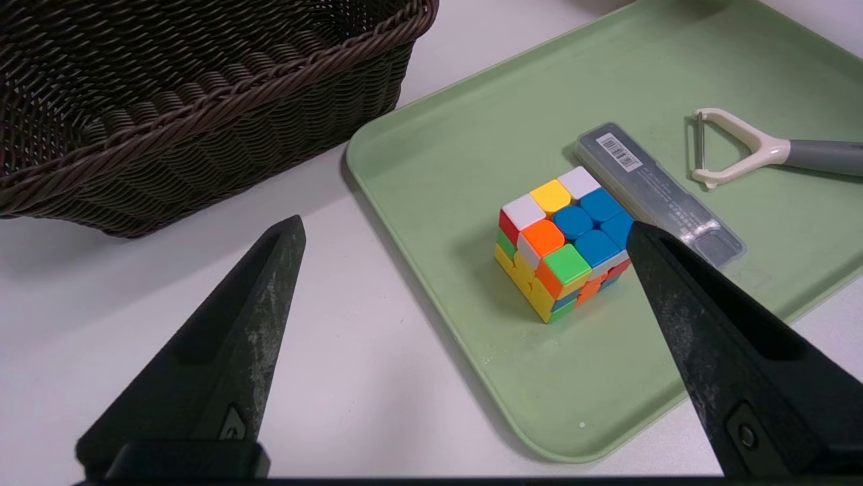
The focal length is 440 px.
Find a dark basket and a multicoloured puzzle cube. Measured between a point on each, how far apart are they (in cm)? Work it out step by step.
Dark basket: at (190, 123), depth ≈ 22.6 cm
Multicoloured puzzle cube: at (564, 223), depth ≈ 22.6 cm
Gap in the image plane ≈ 20.2 cm
Depth gap = 22.6 − 22.6 = 0.0 cm
Distance = √(gap in the image plane² + depth gap²) = √(20.2² + 0.0²) = 20.2 cm
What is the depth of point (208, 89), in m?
0.368
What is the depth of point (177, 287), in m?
0.290
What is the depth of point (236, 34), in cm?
36.9
